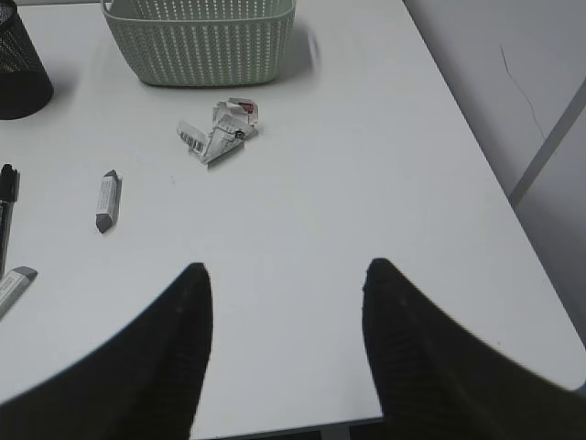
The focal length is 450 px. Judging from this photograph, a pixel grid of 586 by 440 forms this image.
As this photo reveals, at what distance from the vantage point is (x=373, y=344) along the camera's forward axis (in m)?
0.111

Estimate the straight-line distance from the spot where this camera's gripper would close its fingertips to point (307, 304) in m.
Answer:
0.236

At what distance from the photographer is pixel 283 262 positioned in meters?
0.373

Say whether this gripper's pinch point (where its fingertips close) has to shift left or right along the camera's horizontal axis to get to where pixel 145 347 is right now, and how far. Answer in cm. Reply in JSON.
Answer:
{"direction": "left", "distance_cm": 2.5}

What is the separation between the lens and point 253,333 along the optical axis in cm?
33.6

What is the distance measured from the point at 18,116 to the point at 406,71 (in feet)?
1.420

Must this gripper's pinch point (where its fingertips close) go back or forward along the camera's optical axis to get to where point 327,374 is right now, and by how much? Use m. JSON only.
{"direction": "forward", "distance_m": 0.197}

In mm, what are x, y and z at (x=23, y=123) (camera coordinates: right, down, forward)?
(-281, -82, 468)

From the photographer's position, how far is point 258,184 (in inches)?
16.73

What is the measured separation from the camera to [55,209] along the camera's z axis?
1.315 ft

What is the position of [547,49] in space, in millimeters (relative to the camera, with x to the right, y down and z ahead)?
(223, -136, 400)

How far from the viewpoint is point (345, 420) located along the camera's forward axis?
30.1cm

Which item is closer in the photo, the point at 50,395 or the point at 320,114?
the point at 50,395

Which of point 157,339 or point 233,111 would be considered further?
point 233,111

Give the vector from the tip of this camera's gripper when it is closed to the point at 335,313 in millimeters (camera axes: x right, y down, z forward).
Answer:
(32, 60, 225)

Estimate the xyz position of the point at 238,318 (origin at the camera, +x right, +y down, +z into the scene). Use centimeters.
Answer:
(-4.3, 8.8, 34.2)

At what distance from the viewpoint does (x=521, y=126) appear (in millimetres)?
443

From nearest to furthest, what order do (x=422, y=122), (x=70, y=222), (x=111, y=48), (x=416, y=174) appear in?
(x=70, y=222), (x=416, y=174), (x=422, y=122), (x=111, y=48)

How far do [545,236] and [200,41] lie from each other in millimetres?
384

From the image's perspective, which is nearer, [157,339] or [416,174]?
[157,339]

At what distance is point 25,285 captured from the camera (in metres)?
0.356

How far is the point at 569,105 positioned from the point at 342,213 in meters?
0.209

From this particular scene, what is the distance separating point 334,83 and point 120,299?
330mm

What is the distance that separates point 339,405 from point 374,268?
9.00 inches

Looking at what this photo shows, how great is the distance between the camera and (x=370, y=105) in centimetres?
50.1

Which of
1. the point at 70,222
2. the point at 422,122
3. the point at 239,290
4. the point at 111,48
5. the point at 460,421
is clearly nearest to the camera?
the point at 460,421
